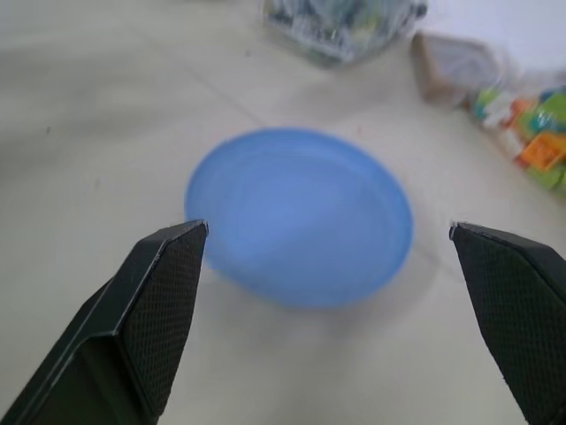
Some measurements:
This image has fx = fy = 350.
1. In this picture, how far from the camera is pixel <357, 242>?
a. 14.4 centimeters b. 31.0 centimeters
b. 31.0 centimeters
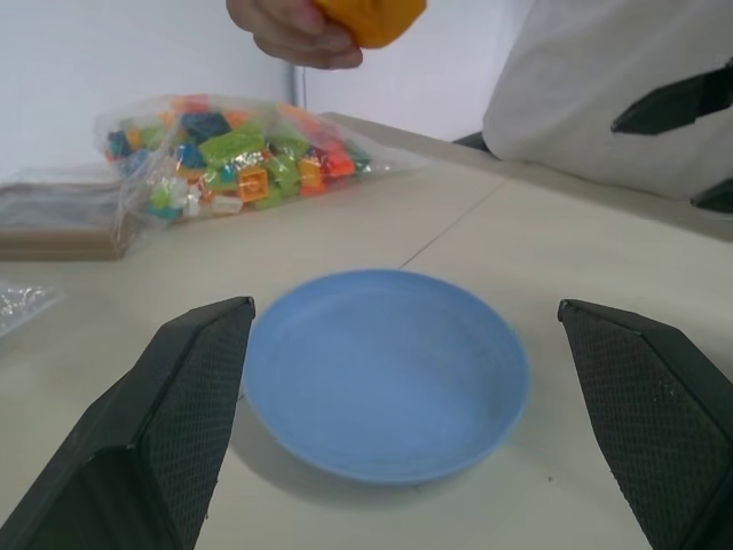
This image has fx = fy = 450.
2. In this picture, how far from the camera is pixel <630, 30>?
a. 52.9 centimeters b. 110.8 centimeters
a. 52.9 centimeters
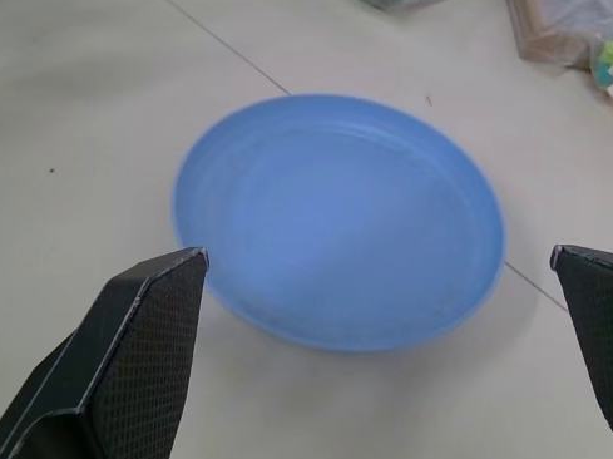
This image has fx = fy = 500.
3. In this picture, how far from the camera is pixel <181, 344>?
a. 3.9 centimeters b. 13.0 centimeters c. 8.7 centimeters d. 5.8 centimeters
c. 8.7 centimeters
